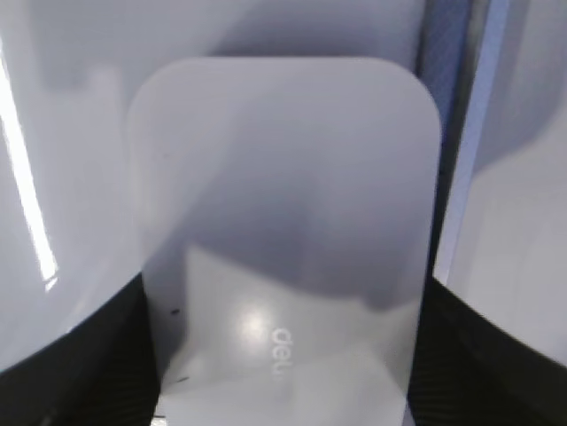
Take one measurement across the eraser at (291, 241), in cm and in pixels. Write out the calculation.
Physical size ≈ 6.3 cm
Endpoints: (143, 241), (428, 241)
Apparent size = 428 - 143 = 285 px
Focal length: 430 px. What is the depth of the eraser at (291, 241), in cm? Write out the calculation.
Distance from the camera = focal length × physical size / apparent size = 430 × 6.3 / 285 = 9.5 cm
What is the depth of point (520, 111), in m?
0.119
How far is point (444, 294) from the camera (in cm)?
9.7
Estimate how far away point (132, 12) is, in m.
0.105
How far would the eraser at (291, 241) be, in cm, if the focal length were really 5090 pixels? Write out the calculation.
Distance from the camera = focal length × physical size / apparent size = 5090 × 6.3 / 285 = 112.5 cm
